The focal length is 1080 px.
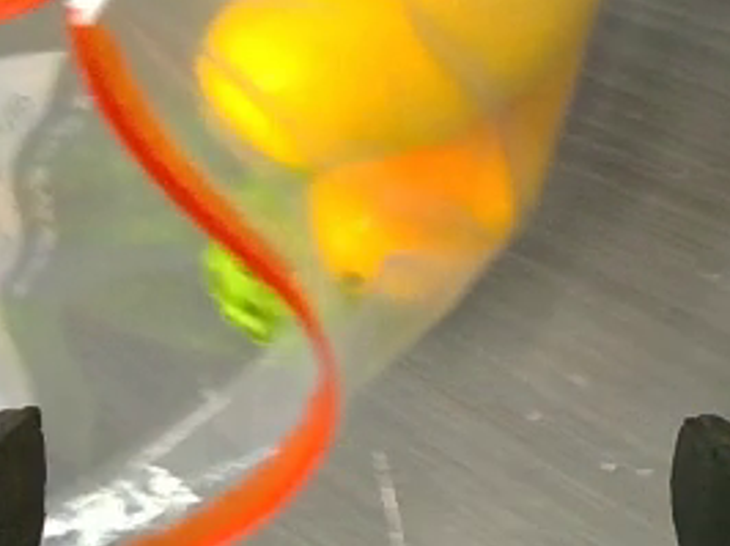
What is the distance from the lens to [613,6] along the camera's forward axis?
1.319ft

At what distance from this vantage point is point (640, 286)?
389 millimetres

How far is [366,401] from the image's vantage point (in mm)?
456

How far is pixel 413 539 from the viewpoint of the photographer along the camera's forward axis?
1.440 feet

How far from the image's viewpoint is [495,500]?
41.8 centimetres

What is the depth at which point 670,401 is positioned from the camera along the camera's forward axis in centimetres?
38.0

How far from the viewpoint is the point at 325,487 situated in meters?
0.466

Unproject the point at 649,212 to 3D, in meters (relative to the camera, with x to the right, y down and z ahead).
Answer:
(0.103, -0.022, 0.389)

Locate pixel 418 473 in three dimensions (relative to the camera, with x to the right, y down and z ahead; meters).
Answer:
(0.022, 0.082, 0.439)

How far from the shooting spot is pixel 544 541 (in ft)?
1.328

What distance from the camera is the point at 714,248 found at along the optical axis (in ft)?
1.228
